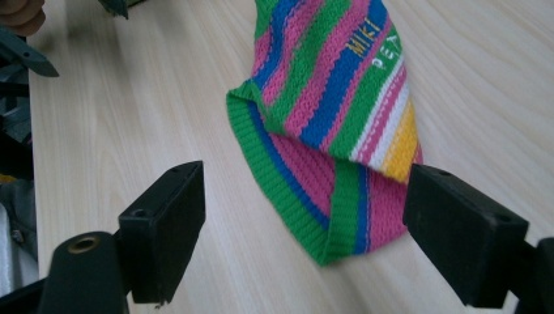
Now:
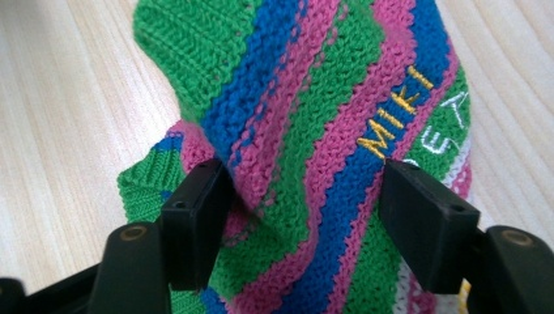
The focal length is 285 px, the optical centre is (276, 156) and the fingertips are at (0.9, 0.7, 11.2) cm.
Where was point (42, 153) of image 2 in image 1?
[181, 93]
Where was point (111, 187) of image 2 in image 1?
[220, 105]
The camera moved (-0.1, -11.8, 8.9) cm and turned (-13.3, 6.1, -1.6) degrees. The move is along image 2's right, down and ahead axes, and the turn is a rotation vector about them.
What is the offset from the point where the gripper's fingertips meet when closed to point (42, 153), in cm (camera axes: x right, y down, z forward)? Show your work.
Match in image 1: (181, 93)
Lens distortion: small
Corrected for the turn = (181, 93) rotated by (13.3, -6.1, 1.6) degrees = (139, 10)
Disparity in y = 10 − 153 = -143 px
Pixels from centre = 10 − 156 = -146 px
Depth = (focal length × move down − pixels from centre × move ahead) / disparity = (285 × (-11.8) − (-146) × 8.9) / (-143) = (-3363 − (-1299.4)) / (-143) = -2063.6 / (-143) = 14.4 cm
Right of the camera ≈ -12.0 cm
Down from the camera ≈ -0.2 cm
From the fingertips = (right, down, depth) − fingertips = (-12.0, -0.2, 14.4) − (0.9, 0.7, 11.2) = (-12.9, -0.9, 3.2) cm
Is that point where the fingertips would close? no
